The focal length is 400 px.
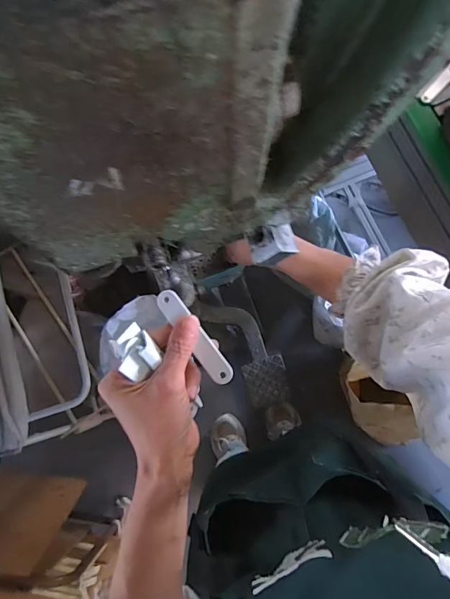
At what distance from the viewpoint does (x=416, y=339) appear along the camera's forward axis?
0.32m

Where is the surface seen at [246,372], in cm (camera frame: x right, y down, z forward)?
(6.9, 22.9, 125.8)

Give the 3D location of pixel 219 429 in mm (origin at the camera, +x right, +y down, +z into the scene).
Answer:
(-17, 412, 1272)

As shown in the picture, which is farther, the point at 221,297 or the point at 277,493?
the point at 221,297

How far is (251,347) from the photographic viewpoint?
1250 millimetres

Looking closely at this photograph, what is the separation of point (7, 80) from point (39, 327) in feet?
4.15

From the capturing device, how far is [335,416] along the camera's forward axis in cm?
150.0

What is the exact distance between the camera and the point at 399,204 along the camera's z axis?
2.709 feet

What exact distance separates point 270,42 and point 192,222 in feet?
0.28

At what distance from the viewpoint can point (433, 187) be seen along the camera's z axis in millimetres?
650

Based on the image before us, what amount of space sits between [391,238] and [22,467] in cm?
122.0

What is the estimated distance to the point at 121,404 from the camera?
30.4 centimetres

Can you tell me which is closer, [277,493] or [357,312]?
[357,312]

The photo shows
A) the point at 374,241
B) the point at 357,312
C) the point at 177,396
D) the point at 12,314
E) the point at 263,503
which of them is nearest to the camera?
the point at 177,396

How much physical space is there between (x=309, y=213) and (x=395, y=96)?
1211 mm

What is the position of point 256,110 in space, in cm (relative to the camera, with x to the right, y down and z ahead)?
(1.0, -5.7, 12.1)

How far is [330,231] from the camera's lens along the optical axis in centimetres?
133.7

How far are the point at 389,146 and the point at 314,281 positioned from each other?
1.497 ft

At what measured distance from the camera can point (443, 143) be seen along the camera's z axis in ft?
2.05

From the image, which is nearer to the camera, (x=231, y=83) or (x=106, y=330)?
(x=231, y=83)

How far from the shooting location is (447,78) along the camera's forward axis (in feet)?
2.19

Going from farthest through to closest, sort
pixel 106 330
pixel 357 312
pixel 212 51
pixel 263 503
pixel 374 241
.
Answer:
1. pixel 374 241
2. pixel 106 330
3. pixel 263 503
4. pixel 357 312
5. pixel 212 51

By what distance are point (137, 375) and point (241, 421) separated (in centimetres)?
103.6
